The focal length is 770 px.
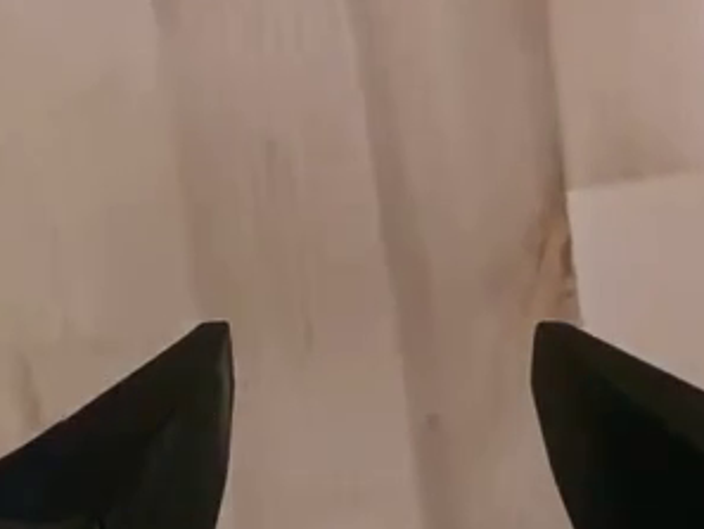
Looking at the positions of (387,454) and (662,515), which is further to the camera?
(387,454)

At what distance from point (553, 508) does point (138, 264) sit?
0.12 meters

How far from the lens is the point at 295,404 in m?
0.18

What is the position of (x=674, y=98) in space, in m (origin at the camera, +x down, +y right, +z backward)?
(-0.040, 0.077, -0.183)

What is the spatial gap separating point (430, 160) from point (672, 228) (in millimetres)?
61

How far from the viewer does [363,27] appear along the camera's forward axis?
6.89 inches

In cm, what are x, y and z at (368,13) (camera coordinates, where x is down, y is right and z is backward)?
(-5.8, 0.4, -17.5)

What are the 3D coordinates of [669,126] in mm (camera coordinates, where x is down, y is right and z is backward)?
(-33, 75, -183)

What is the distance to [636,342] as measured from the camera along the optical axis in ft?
0.61

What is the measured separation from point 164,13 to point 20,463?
0.13 metres

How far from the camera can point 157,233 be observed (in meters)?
0.18

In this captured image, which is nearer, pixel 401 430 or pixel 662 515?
pixel 662 515

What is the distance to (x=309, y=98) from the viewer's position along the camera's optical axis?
0.18m

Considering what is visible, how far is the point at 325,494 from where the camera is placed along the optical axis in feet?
0.61

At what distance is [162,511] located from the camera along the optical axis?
72mm

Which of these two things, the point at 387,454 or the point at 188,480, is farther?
the point at 387,454

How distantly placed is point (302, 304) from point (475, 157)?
53 millimetres

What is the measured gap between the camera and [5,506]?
0.189 feet

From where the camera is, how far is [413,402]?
0.608 ft

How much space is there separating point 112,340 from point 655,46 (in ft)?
0.48

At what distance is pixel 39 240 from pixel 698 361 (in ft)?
0.52
